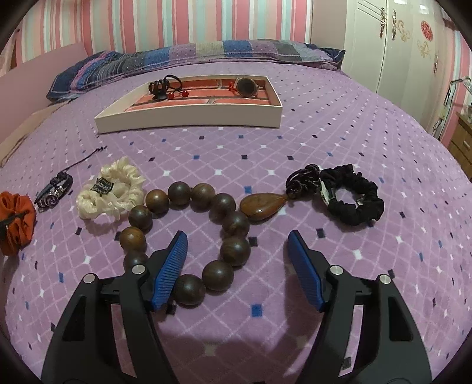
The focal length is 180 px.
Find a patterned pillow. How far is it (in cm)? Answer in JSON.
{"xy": [192, 56], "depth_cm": 83.5}
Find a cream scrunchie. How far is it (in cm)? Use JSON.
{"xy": [110, 189], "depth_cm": 14.3}
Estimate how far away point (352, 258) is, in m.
0.11
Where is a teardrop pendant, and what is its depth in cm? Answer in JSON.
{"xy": [261, 205], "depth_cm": 13.7}
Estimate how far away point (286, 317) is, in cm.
8.5
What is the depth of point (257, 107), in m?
0.24
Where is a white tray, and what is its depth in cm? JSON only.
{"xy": [188, 118], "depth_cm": 25.1}
